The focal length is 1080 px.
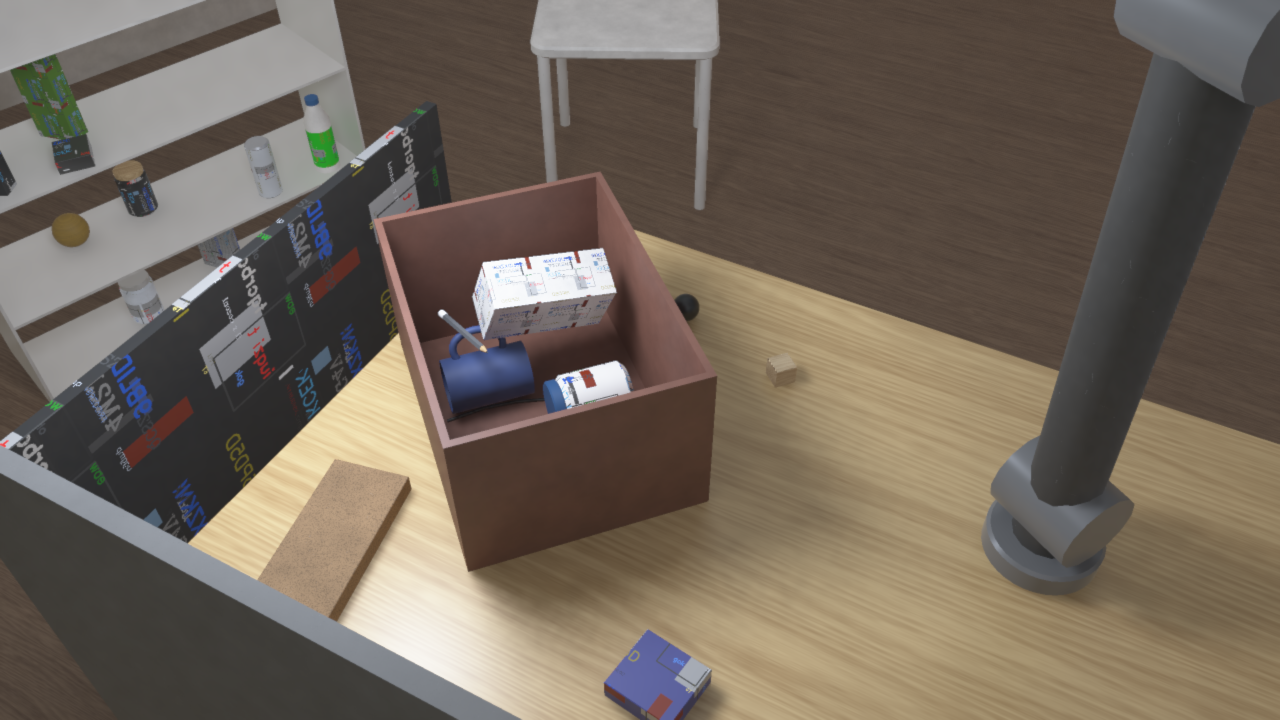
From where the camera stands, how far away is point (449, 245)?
4.653 feet

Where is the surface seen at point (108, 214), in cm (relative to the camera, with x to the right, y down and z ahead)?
(-117.1, -32.1, 238.8)

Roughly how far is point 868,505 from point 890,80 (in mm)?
2244

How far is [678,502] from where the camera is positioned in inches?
51.26

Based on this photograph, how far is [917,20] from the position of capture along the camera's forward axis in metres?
3.52

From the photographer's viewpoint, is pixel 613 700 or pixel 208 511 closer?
pixel 613 700

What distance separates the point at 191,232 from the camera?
2.34 m

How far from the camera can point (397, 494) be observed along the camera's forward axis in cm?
129.9

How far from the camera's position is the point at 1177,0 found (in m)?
0.74

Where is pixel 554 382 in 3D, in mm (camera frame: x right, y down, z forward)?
(-107, 28, 1354)

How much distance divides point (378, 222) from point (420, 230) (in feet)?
0.18

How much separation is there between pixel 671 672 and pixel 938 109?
242.3 cm

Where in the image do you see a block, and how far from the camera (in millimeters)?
(781,370), 1438 millimeters

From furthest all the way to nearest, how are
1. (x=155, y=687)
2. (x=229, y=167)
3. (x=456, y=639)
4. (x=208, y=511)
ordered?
1. (x=229, y=167)
2. (x=208, y=511)
3. (x=456, y=639)
4. (x=155, y=687)

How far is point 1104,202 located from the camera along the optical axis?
283.0 cm

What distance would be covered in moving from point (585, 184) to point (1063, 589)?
2.504ft

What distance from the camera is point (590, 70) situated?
3305 millimetres

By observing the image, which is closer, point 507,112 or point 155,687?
point 155,687
